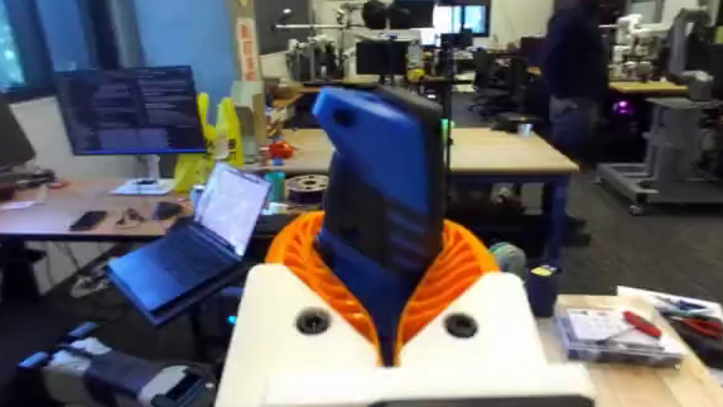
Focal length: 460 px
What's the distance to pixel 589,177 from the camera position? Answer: 422 cm.
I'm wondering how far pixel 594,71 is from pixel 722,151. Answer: 176 cm.
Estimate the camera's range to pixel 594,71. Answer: 280 cm.
